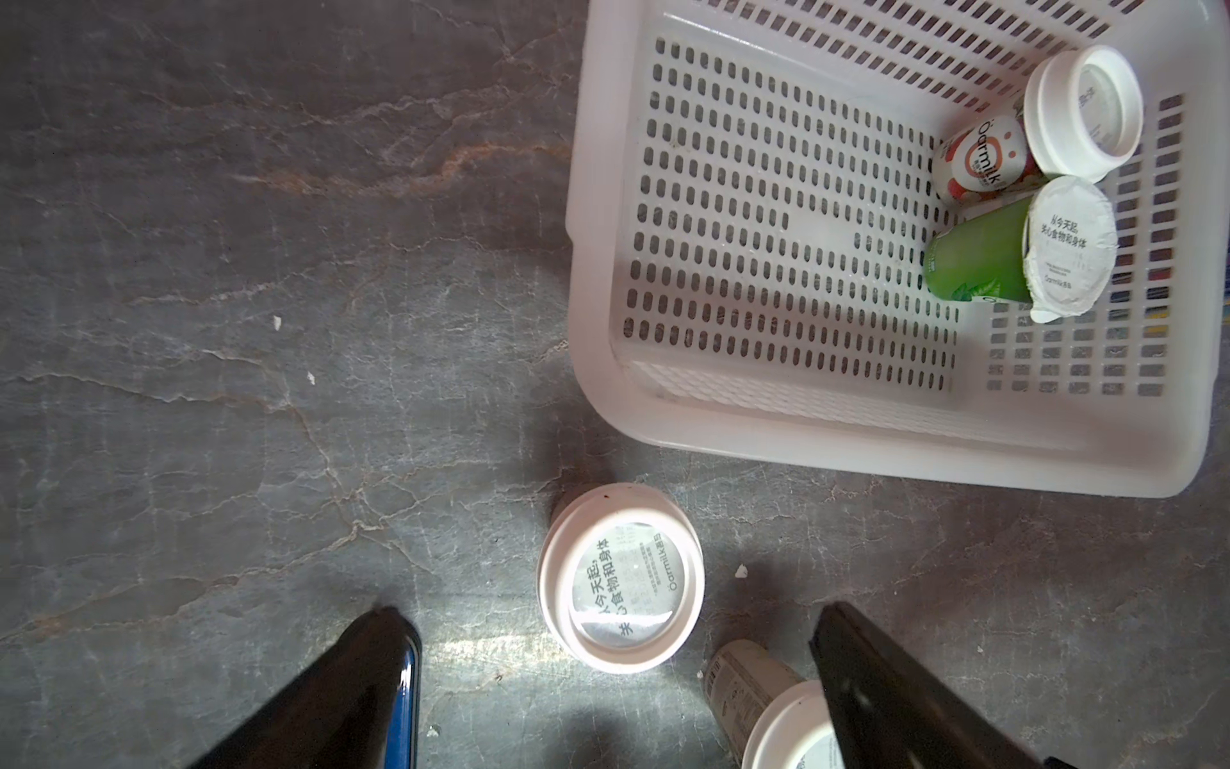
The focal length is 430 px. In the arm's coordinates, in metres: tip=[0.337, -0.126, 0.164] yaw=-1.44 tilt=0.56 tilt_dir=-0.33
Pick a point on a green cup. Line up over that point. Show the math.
Green cup: pixel (1065, 247)
Where the gripper would land: (555, 521)
Error right in the image: about 0.296 m
Error up in the image: about 0.128 m
Image right, in the arm's axes = (cos(yaw), sin(yaw)) = (cos(-1.44), sin(-1.44)) = (0.130, -0.991)
Image up, in the arm's axes = (-sin(yaw), cos(yaw)) = (0.991, 0.130)
Move = error right * image right + error up * image up = 0.296 * (0.130, -0.991) + 0.128 * (0.991, 0.130) = (0.165, -0.277) m
New position = tip + move = (0.337, -0.126) + (0.165, -0.277) = (0.502, -0.403) m
Length of the move = sqrt(0.165^2 + (-0.277)^2) = 0.322 m
Lined up before moving (within 0.02 m)? 0.322 >= 0.02, so no
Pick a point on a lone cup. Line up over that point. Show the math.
Lone cup: pixel (621, 577)
Where the gripper would land: (555, 521)
Error right in the image: about 0.029 m
Error up in the image: about -0.025 m
Image right, in the arm's axes = (cos(yaw), sin(yaw)) = (cos(-1.44), sin(-1.44)) = (0.130, -0.991)
Image up, in the arm's axes = (-sin(yaw), cos(yaw)) = (0.991, 0.130)
Move = error right * image right + error up * image up = 0.029 * (0.130, -0.991) + (-0.025) * (0.991, 0.130) = (-0.021, -0.032) m
New position = tip + move = (0.337, -0.126) + (-0.021, -0.032) = (0.316, -0.158) m
Length of the move = sqrt((-0.021)^2 + (-0.032)^2) = 0.038 m
Lined up before moving (within 0.02 m)? 0.038 >= 0.02, so no
